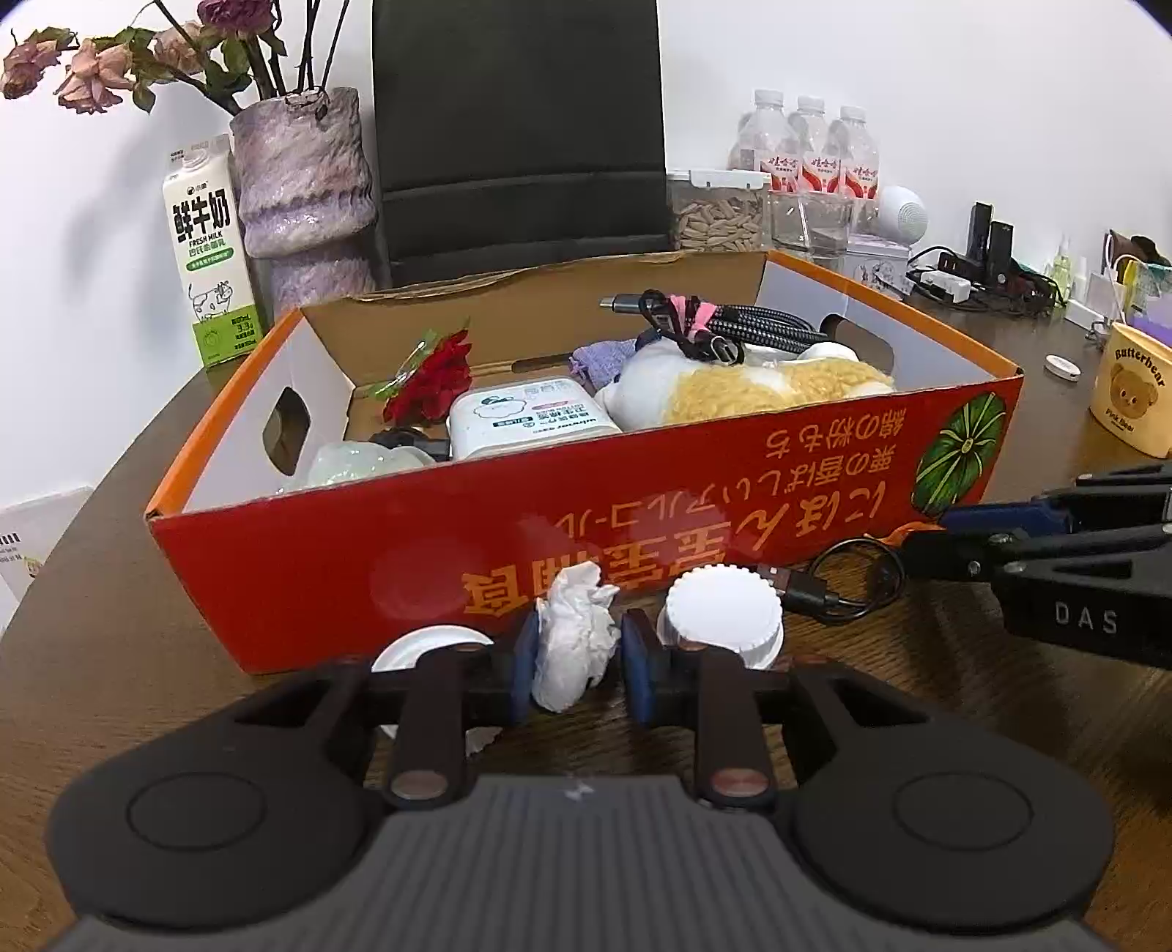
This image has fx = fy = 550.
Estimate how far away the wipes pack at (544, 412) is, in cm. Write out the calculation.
True size ≈ 6.0 cm
Edges: (448, 429), (597, 403)
Apparent size = √((597 - 448)² + (429 - 403)²) = 151 px
Depth = focal length · true size / apparent size = 550 · 6.0 / 151 = 21.9 cm
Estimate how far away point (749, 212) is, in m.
0.476
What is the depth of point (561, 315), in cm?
34.9
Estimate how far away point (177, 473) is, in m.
0.136
